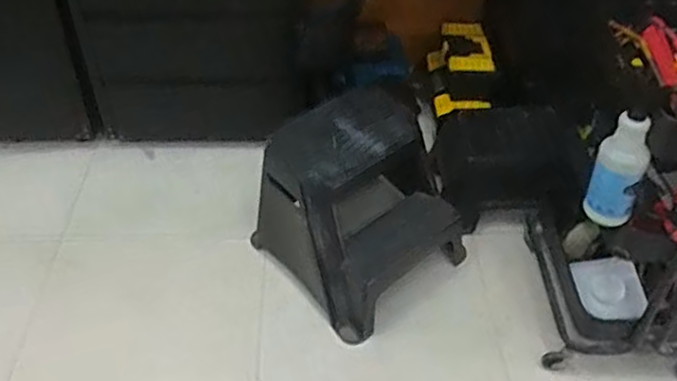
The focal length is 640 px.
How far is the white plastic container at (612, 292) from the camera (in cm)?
151.0
